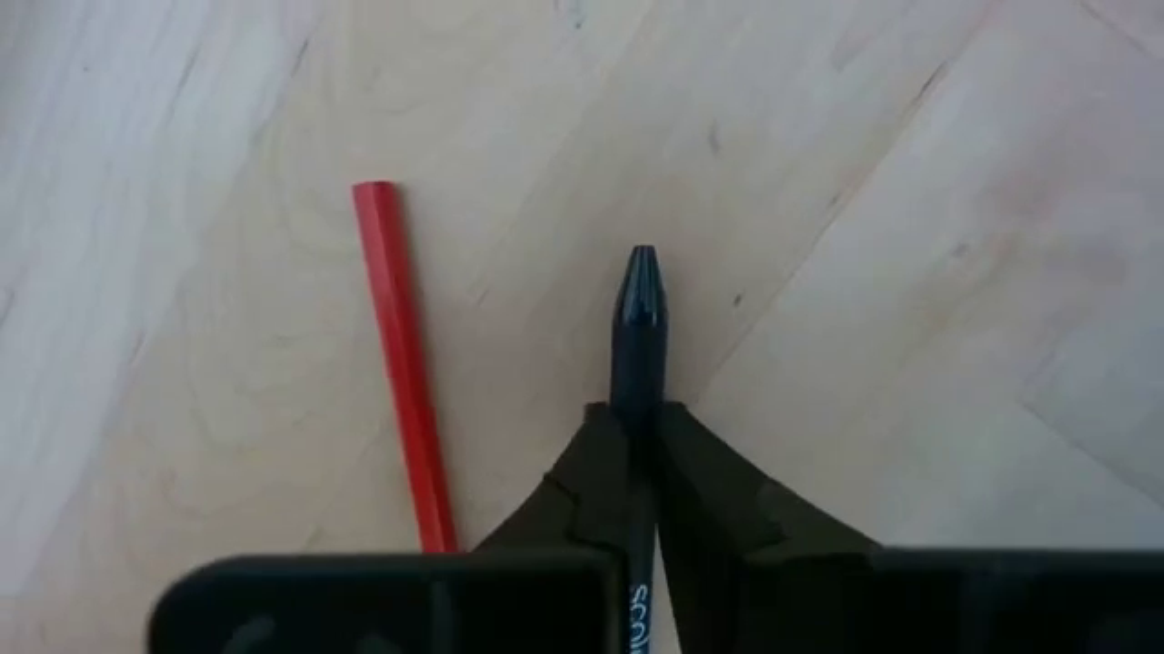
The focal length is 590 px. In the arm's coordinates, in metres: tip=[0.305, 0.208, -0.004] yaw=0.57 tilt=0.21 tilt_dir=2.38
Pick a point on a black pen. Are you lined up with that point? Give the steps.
Black pen: pixel (635, 327)
Where the gripper would land: (640, 428)
Error right in the image ≈ -0.001 m
Error up in the image ≈ 0.021 m
Image right, in the arm's axes = (cos(yaw), sin(yaw)) = (cos(0.57), sin(0.57)) = (0.842, 0.540)
Image up, in the arm's axes = (-sin(yaw), cos(yaw)) = (-0.540, 0.842)
Move = error right × image right + error up × image up = -0.001 × (0.842, 0.540) + 0.021 × (-0.540, 0.842) = (-0.012, 0.017) m
Goal = tip + move = (0.305, 0.208) + (-0.012, 0.017) = (0.293, 0.225) m
Distance to move = √((-0.012)² + 0.017²) = 0.021 m
Lined up (within 0.02 m)? 0.021 ≥ 0.02, so no
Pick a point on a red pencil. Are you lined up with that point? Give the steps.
Red pencil: pixel (404, 364)
Where the gripper would land: (640, 428)
Error right in the image ≈ -0.043 m
Error up in the image ≈ 0.013 m
Image right, in the arm's axes = (cos(yaw), sin(yaw)) = (cos(0.57), sin(0.57)) = (0.842, 0.540)
Image up, in the arm's axes = (-sin(yaw), cos(yaw)) = (-0.540, 0.842)
Move = error right × image right + error up × image up = -0.043 × (0.842, 0.540) + 0.013 × (-0.540, 0.842) = (-0.043, -0.012) m
Goal = tip + move = (0.305, 0.208) + (-0.043, -0.012) = (0.262, 0.196) m
Distance to move = √((-0.043)² + (-0.012)²) = 0.045 m
Lined up (within 0.02 m)? 0.045 ≥ 0.02, so no
